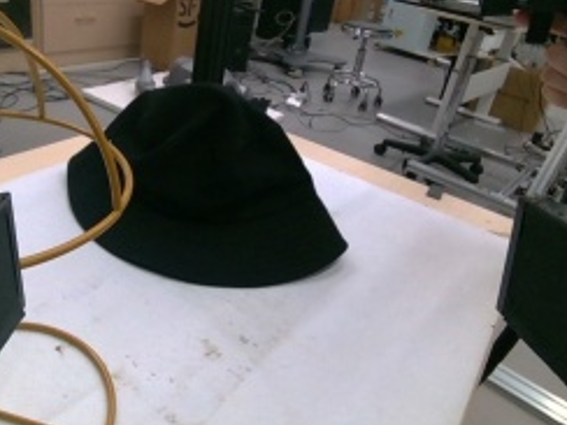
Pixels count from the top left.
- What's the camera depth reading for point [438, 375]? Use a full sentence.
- From the viewpoint of this photo, point [438, 375] is 437 mm away.
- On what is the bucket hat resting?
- The bucket hat is resting on a table.
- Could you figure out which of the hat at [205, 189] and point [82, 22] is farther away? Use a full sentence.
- Out of the hat at [205, 189] and point [82, 22], the one further from the camera is point [82, 22].
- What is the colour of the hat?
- The hat is black.
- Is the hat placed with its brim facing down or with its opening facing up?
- The hat is placed with its brim facing down.
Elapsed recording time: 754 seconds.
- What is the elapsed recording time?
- The elapsed recording time is 754 seconds.
